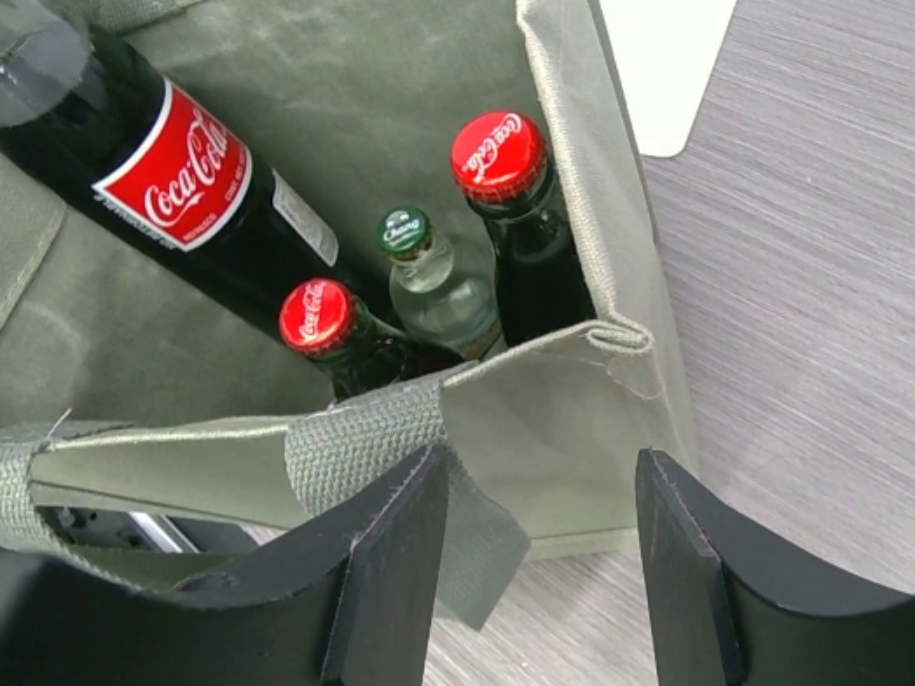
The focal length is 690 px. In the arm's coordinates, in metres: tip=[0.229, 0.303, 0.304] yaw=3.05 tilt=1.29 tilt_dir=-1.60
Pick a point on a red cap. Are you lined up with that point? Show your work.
Red cap: pixel (498, 159)
Spot straight below the gripper: (660, 602)
Offset right in the picture ≈ -0.012 m
Offset up in the picture ≈ 0.088 m
Picture right, in the arm's axes = (cos(yaw), sin(yaw)) = (cos(3.05), sin(3.05)) = (-0.996, 0.091)
Picture up, in the arm's axes = (-sin(yaw), cos(yaw)) = (-0.091, -0.996)
Move = offset right × picture right + offset up × picture up = -0.012 × (-0.996, 0.091) + 0.088 × (-0.091, -0.996) = (0.004, -0.089) m
Target = tip + move = (0.229, 0.303) + (0.004, -0.089) = (0.233, 0.214) m
Length of the move = √(0.004² + (-0.089)²) = 0.089 m
Lined up (within 0.02 m)? 0.089 ≥ 0.02, so no
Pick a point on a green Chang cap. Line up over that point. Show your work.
Green Chang cap: pixel (404, 229)
Spot straight below the gripper: (660, 602)
Offset right in the picture ≈ -0.097 m
Offset up in the picture ≈ 0.157 m
Picture right, in the arm's axes = (cos(yaw), sin(yaw)) = (cos(3.05), sin(3.05)) = (-0.996, 0.091)
Picture up, in the arm's axes = (-sin(yaw), cos(yaw)) = (-0.091, -0.996)
Move = offset right × picture right + offset up × picture up = -0.097 × (-0.996, 0.091) + 0.157 × (-0.091, -0.996) = (0.082, -0.165) m
Target = tip + move = (0.229, 0.303) + (0.082, -0.165) = (0.311, 0.138) m
Length of the move = √(0.082² + (-0.165)²) = 0.184 m
Lined up to begin with (within 0.02 m)? 0.184 ≥ 0.02, so no
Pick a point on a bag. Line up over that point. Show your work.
Bag: pixel (350, 74)
Spot straight below the gripper: (660, 602)
Offset right in the picture ≈ -0.100 m
Offset up in the picture ≈ 0.199 m
Picture right, in the arm's axes = (cos(yaw), sin(yaw)) = (cos(3.05), sin(3.05)) = (-0.996, 0.091)
Picture up, in the arm's axes = (-sin(yaw), cos(yaw)) = (-0.091, -0.996)
Move = offset right × picture right + offset up × picture up = -0.100 × (-0.996, 0.091) + 0.199 × (-0.091, -0.996) = (0.081, -0.207) m
Target = tip + move = (0.229, 0.303) + (0.081, -0.207) = (0.310, 0.096) m
Length of the move = √(0.081² + (-0.207)²) = 0.222 m
Lined up to begin with (within 0.02 m)? 0.222 ≥ 0.02, so no
